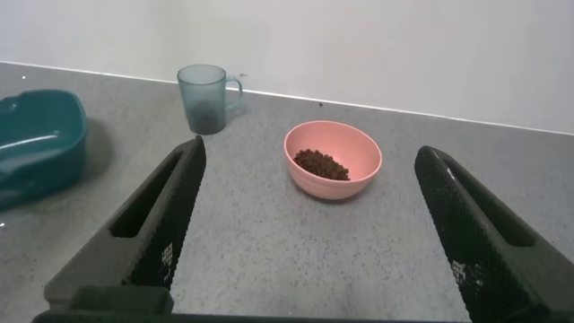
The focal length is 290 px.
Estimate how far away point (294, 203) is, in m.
0.444
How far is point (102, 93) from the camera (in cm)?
64.9
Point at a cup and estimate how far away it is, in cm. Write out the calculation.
Position in the image: (202, 99)
Edge pixels: (205, 65), (220, 130)
Apparent size = sqrt((220 - 205)^2 + (130 - 65)^2) = 67 px
True size ≈ 12.6 cm
Depth = focal length * true size / apparent size = 290 * 12.6 / 67 = 54.5 cm
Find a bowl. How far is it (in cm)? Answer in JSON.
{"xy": [345, 187], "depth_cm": 39.3}
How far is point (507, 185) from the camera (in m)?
0.516
